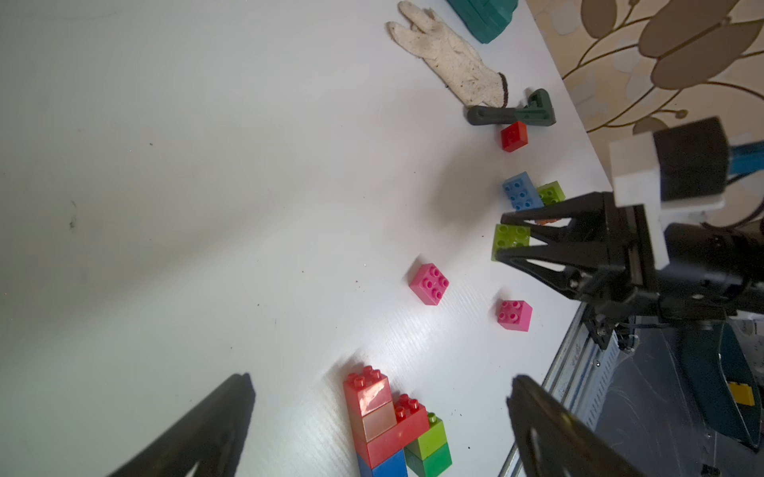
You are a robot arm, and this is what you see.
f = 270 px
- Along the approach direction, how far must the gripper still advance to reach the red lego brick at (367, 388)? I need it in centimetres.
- 8.4 centimeters.
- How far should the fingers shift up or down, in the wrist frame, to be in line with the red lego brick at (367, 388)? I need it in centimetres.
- 11.9 centimeters down.
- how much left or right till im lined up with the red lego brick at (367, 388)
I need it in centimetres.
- 1.1 centimeters left.
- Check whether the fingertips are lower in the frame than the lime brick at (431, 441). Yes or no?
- No.
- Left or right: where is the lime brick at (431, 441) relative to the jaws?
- Right.
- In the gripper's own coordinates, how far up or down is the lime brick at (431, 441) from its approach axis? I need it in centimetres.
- 17.9 centimeters down.
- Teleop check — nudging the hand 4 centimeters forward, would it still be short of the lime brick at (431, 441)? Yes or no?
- Yes.
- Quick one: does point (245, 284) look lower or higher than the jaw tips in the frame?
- Higher.
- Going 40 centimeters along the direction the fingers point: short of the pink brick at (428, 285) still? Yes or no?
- No.
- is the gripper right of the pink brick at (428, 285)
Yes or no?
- No.
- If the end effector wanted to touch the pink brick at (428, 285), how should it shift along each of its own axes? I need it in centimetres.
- 5.2 centimeters right / 8.5 centimeters down / 17.2 centimeters forward.
